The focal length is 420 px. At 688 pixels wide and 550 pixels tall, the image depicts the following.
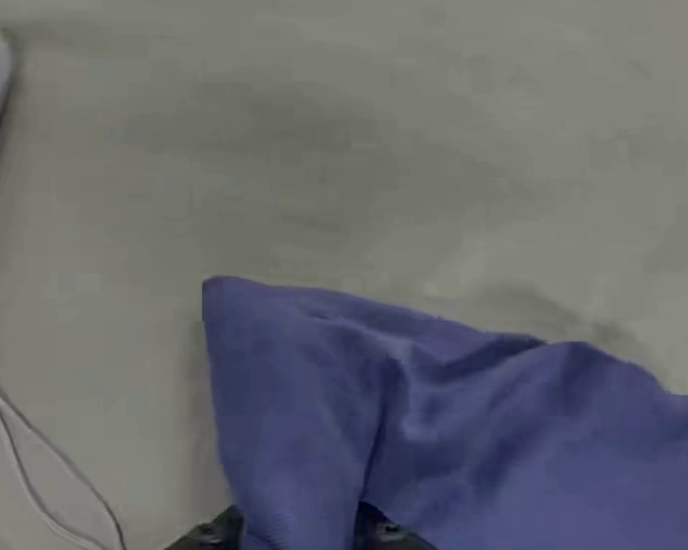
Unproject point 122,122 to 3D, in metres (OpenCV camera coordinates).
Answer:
(-0.098, -0.072, 0.168)

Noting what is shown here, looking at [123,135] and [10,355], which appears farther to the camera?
[123,135]

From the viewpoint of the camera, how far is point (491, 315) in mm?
191

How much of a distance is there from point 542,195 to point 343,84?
11.8cm

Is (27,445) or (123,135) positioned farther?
(123,135)

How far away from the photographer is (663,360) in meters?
0.215

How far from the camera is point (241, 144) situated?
0.589ft

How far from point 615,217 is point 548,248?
0.069m

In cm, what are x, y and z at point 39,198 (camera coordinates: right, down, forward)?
(-12.8, -3.6, 15.0)

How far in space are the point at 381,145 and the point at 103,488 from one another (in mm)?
193

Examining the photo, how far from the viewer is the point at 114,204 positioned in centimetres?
15.8

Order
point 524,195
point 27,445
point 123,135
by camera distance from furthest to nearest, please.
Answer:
point 524,195, point 123,135, point 27,445

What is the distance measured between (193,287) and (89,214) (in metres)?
0.055

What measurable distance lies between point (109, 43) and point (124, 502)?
0.217 m

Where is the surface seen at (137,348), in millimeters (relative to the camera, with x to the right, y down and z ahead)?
(-80, 28, 149)

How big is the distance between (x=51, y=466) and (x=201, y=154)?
14.7 cm

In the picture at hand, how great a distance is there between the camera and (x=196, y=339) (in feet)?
0.511

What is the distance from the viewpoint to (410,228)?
190mm

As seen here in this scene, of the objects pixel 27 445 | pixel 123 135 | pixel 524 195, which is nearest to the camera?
pixel 27 445

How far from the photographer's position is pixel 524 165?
0.712 feet

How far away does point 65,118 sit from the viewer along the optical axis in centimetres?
16.2

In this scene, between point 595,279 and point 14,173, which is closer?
point 14,173

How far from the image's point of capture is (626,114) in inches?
10.48
